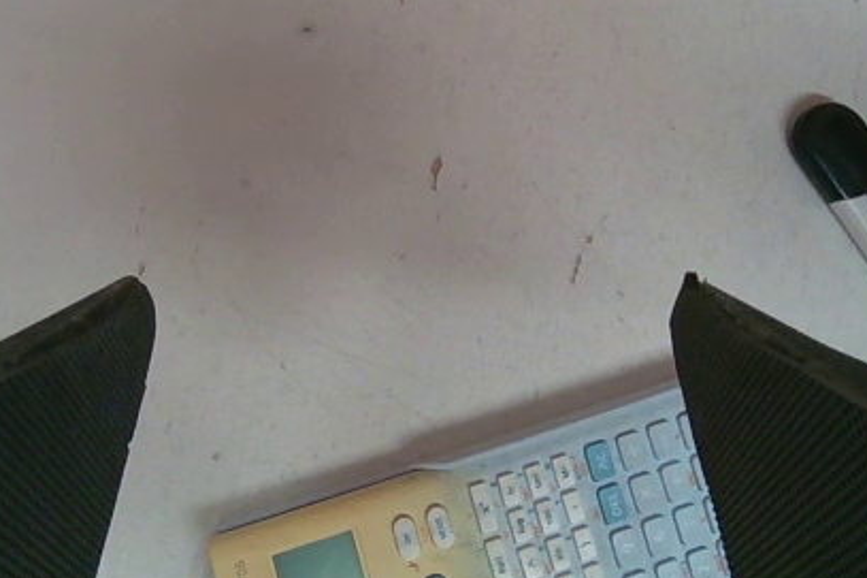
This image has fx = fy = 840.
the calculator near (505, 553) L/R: right
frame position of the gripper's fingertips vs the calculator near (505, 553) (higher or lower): higher
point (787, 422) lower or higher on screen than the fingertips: lower
